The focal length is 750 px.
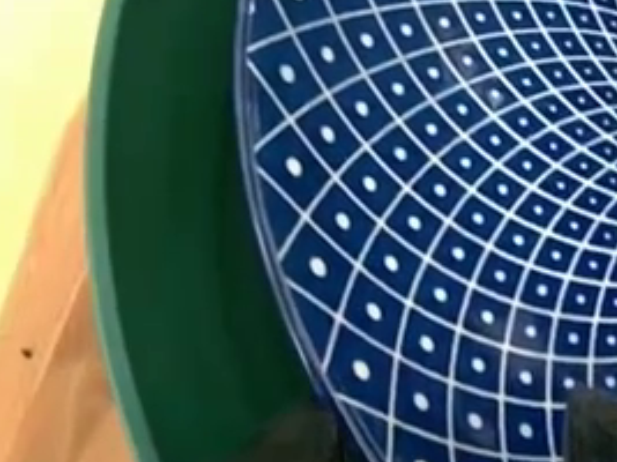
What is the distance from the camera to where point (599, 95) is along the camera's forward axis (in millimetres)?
147

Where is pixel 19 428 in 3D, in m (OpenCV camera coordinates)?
(-0.059, 0.041, 0.160)

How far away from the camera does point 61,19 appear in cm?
17.1

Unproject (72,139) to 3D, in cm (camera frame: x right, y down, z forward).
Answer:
(-5.0, -1.9, 16.8)

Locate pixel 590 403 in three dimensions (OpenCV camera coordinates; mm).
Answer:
(37, 23, 94)

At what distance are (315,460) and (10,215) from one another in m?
0.110

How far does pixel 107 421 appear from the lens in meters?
0.161

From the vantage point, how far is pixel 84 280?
16.5cm

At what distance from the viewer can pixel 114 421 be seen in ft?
0.529

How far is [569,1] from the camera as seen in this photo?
0.490ft

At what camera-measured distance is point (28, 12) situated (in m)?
0.170

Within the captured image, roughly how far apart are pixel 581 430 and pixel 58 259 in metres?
0.115

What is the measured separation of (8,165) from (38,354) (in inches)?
1.59

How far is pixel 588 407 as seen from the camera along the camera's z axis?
0.093 m

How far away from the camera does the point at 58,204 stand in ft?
0.544
